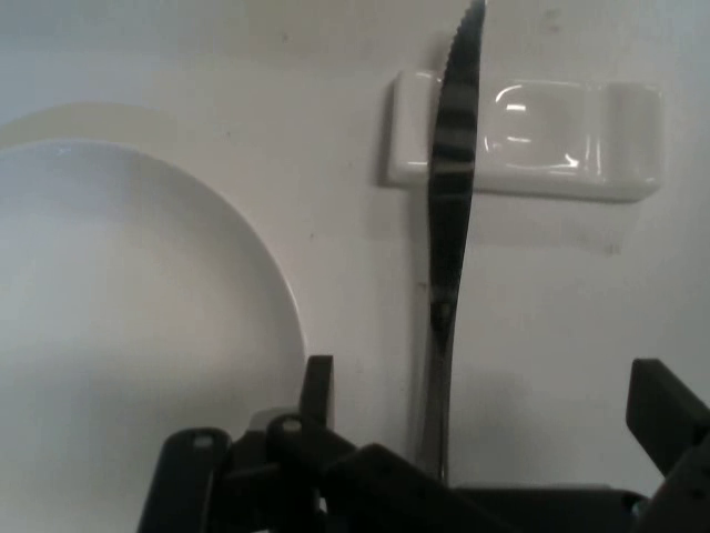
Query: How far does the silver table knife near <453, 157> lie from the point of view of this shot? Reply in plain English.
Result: Along the camera's viewing axis, the silver table knife near <453, 157> is 260 millimetres out.
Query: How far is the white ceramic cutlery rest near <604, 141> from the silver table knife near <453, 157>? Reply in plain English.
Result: Measured in 3D, the distance from the white ceramic cutlery rest near <604, 141> to the silver table knife near <453, 157> is 58 millimetres.
